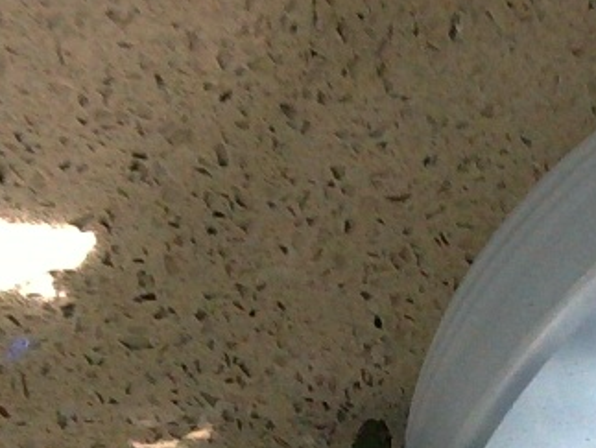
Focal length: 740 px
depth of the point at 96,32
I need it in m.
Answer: 0.116 m, roughly.
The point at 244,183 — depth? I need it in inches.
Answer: Depth: 4.8 in.
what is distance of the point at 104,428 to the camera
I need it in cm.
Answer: Depth: 12.4 cm.
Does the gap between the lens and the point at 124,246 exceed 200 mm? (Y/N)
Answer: N
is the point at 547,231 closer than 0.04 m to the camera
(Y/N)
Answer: N
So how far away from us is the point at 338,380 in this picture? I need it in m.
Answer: The depth is 0.130 m.
